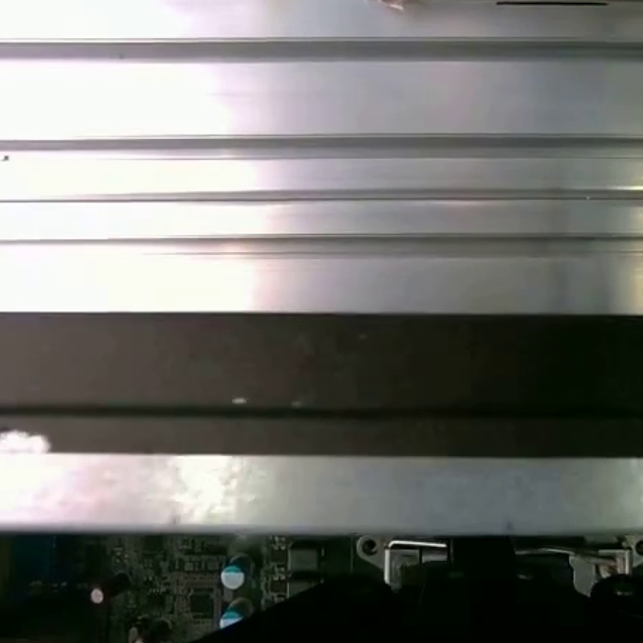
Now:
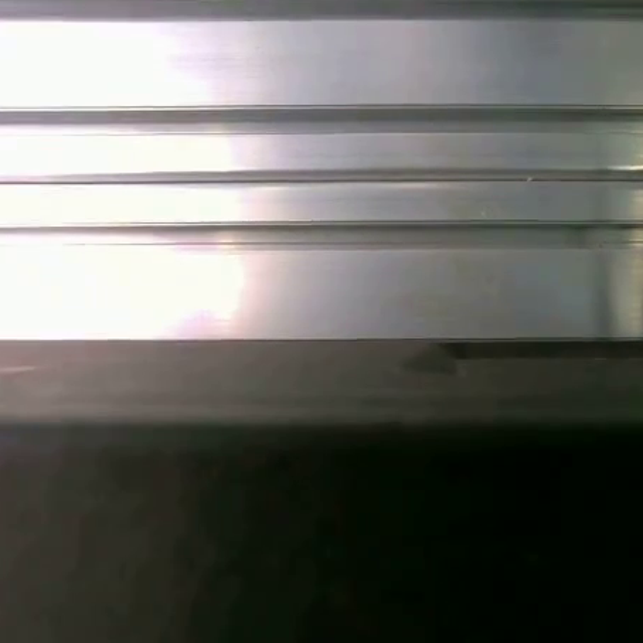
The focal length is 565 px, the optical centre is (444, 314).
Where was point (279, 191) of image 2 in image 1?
[342, 207]
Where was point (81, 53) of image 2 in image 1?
[172, 88]
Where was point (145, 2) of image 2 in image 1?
[228, 45]
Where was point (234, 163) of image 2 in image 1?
[304, 183]
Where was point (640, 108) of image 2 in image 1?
out of view
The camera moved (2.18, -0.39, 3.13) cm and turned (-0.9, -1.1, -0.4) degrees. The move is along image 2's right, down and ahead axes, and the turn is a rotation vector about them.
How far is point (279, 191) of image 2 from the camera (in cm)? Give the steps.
Same point in image 1: (342, 207)
Lens distortion: small
With the camera's turn undone = (342, 207) rotated by (0.9, 1.1, 0.4) degrees = (354, 197)
Parallax in x = 354 - 279 = 75 px
Pixels from centre = 354 - 444 = -90 px
Depth = (focal length * move right - pixels from centre * move ahead) / parallax = (565 * 2.18 - (-90) * 3.13) / 75 = (1231.7 - (-281.7)) / 75 = 1513.4 / 75 = 20.2 cm
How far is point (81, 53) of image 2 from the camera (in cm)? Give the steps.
Same point in image 1: (172, 88)
Lens distortion: small
With the camera's turn undone = (172, 88) rotated by (0.9, 1.1, 0.4) degrees = (185, 78)
Parallax in x = 185 - 81 = 104 px
Pixels from centre = 185 - 444 = -259 px
Depth = (focal length * move right - pixels from centre * move ahead) / parallax = (565 * 2.18 - (-259) * 3.13) / 104 = (1231.7 - (-810.67)) / 104 = 2042.37 / 104 = 19.6 cm
